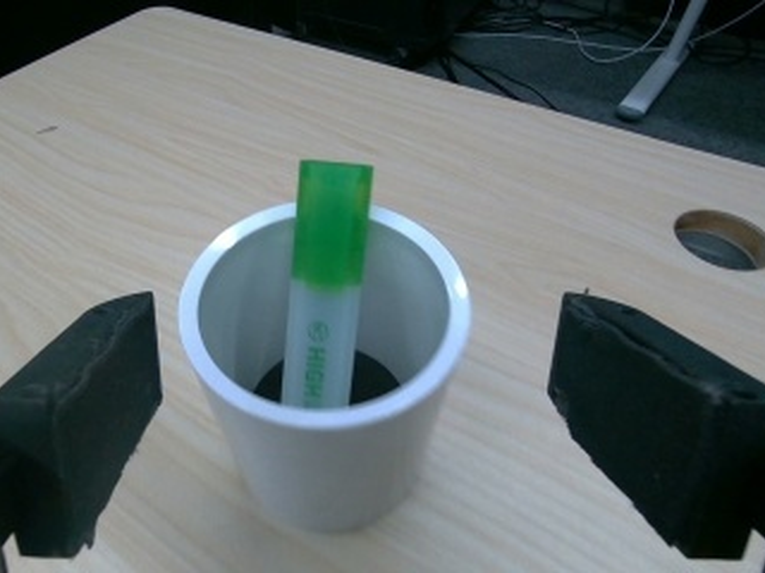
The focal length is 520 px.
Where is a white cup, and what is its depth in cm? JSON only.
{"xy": [331, 469], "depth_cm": 14.8}
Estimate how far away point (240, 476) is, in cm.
21.8
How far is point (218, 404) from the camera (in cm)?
14.4
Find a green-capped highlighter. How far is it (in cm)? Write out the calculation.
Pixel: (326, 287)
Edge pixels: (292, 282), (361, 288)
Apparent size = sqrt((361 - 292)^2 + (288 - 282)^2) = 69 px
Real size ≈ 2.3 cm
Distance = focal length * real size / apparent size = 520 * 2.3 / 69 = 17.3 cm
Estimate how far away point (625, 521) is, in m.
0.199
